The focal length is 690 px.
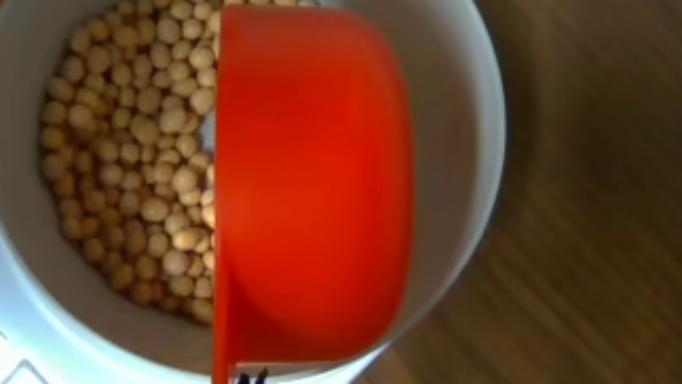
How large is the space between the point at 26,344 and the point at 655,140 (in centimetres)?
22.6

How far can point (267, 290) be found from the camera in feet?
0.317

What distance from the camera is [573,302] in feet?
0.834

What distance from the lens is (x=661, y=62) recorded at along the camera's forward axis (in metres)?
0.273

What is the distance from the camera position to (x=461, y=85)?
0.570 ft

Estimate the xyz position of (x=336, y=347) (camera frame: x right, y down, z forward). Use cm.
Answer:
(-0.1, 2.3, 10.4)

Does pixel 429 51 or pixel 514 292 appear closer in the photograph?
pixel 429 51

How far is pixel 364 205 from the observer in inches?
3.90

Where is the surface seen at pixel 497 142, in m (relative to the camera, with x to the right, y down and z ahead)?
(0.034, -0.011, 0.163)

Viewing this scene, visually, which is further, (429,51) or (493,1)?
(493,1)

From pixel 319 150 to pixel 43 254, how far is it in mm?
86

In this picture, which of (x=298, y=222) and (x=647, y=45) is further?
(x=647, y=45)

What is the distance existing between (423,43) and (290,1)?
4.1 cm

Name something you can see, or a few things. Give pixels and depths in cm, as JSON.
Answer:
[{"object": "bowl", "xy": [446, 55], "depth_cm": 17.6}, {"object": "orange scoop", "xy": [309, 182], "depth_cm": 9.7}]

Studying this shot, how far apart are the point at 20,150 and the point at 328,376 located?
113mm

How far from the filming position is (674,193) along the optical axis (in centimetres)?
26.7

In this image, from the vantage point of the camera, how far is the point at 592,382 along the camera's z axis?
9.93 inches

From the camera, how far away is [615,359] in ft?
0.837
